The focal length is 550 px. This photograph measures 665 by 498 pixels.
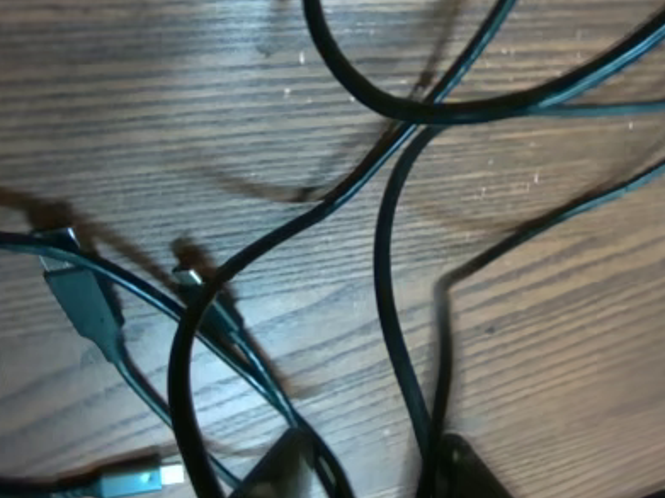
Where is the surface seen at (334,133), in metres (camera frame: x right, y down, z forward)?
(0.001, -0.036, 0.174)

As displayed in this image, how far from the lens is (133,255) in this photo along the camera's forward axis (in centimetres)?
17.6

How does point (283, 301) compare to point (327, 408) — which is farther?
point (327, 408)

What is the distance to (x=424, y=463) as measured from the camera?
257 millimetres

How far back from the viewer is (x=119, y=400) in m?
0.199

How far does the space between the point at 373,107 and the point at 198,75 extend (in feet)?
0.171

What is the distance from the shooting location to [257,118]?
6.56 inches

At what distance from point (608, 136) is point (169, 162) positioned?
15.6cm

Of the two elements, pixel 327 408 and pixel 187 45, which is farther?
pixel 327 408

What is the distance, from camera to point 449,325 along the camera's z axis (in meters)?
0.223

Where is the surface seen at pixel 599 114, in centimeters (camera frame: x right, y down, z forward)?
(9.8, -4.9, 19.6)

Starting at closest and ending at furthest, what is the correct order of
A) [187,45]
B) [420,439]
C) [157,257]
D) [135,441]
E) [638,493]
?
[187,45], [157,257], [135,441], [420,439], [638,493]

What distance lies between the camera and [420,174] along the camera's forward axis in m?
0.188

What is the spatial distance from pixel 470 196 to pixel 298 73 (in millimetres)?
75

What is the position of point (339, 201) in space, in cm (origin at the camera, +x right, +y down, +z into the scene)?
(0.3, -1.6, 18.4)

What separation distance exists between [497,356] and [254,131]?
14.5 cm

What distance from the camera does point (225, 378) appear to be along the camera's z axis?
20.6 cm

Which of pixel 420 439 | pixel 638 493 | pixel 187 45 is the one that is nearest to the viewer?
pixel 187 45

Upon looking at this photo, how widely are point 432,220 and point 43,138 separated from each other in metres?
0.123

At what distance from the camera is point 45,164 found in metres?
0.158

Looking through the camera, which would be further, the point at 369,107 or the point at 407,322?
the point at 407,322

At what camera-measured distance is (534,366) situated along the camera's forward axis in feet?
0.815
